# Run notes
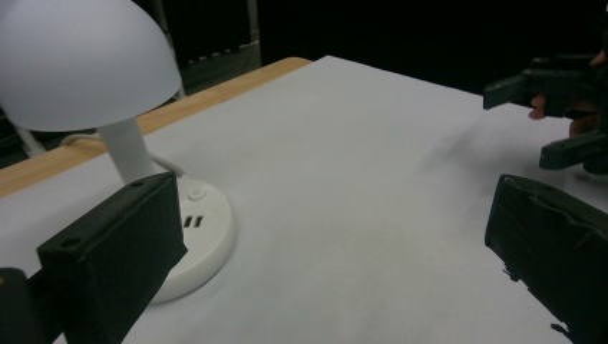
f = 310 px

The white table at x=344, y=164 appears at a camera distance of thirty-six centimetres.
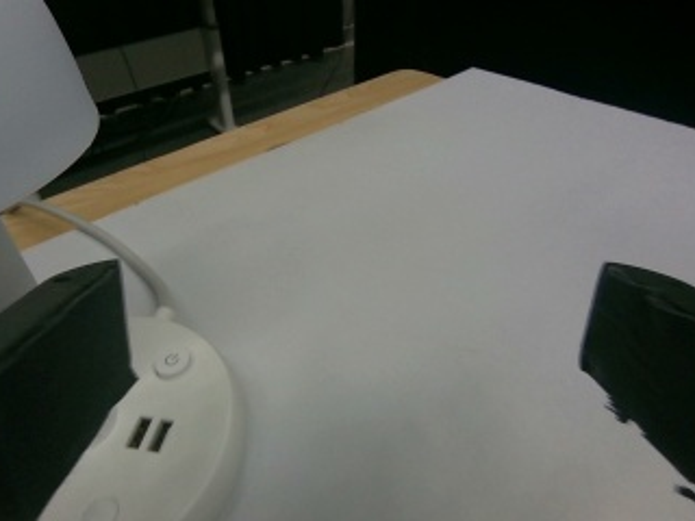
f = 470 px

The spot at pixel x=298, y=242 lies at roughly thirty-one centimetres from the camera.
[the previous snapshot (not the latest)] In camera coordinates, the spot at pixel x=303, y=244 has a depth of twenty-seven centimetres.
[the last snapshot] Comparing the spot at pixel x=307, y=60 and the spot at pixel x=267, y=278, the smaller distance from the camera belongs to the spot at pixel x=267, y=278.
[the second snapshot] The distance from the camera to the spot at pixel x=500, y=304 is twenty-six centimetres.
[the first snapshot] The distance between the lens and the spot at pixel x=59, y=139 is one hundred fifty-eight centimetres.
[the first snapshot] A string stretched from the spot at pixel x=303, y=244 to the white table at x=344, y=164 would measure thirteen centimetres.
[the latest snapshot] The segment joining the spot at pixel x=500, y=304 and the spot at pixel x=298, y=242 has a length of thirteen centimetres.
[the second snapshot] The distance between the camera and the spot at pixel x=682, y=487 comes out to nineteen centimetres.
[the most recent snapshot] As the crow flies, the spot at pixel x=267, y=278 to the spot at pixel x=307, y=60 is two hundred thirty-two centimetres.
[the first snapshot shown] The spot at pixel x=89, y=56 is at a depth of fifteen centimetres.
